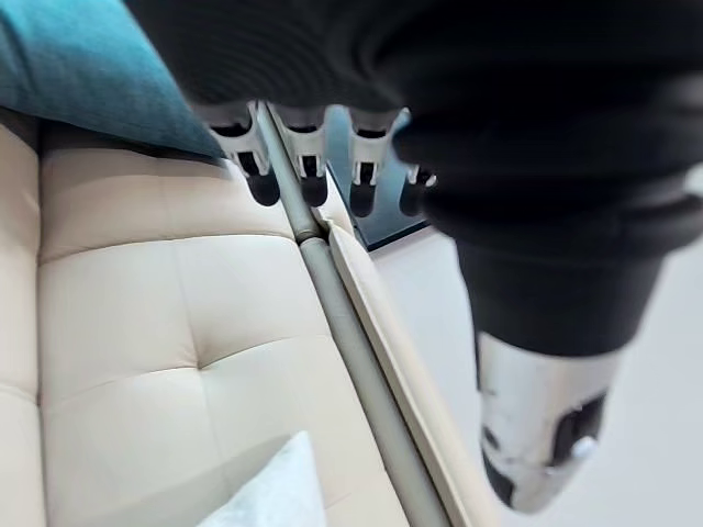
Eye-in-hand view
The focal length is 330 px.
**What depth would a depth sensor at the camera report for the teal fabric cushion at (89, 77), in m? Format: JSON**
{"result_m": 0.412}

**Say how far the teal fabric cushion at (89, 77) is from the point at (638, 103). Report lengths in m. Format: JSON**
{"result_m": 0.574}

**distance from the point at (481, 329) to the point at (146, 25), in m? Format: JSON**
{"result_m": 0.089}

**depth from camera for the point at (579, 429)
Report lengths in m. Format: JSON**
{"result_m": 0.072}

